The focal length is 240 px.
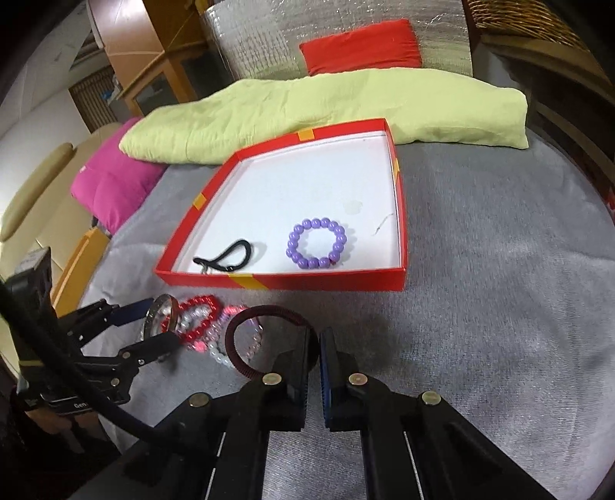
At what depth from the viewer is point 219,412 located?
0.215 feet

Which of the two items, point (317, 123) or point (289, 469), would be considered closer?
point (289, 469)

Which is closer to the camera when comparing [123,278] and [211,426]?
[211,426]

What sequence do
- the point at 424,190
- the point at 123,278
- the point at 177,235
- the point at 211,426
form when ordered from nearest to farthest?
the point at 211,426, the point at 424,190, the point at 177,235, the point at 123,278

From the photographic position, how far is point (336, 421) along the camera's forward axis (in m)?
0.068

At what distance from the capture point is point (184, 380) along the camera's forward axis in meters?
0.171

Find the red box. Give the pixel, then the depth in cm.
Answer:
[330, 283], 17.3 cm

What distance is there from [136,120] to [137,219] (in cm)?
46.0

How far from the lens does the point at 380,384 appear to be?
0.252 ft

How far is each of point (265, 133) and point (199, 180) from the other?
0.558 feet

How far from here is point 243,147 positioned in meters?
0.374

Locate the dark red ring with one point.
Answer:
(246,339)

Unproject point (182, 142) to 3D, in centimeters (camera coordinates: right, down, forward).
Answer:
(-26.9, -26.7, 38.3)

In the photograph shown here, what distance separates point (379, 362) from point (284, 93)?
1.504ft

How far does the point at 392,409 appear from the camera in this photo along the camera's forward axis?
63 millimetres

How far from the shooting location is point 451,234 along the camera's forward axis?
0.185 meters

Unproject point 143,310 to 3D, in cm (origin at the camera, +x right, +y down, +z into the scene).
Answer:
(-17.2, 4.1, 19.6)

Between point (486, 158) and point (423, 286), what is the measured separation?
0.808 feet

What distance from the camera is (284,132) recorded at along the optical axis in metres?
0.345
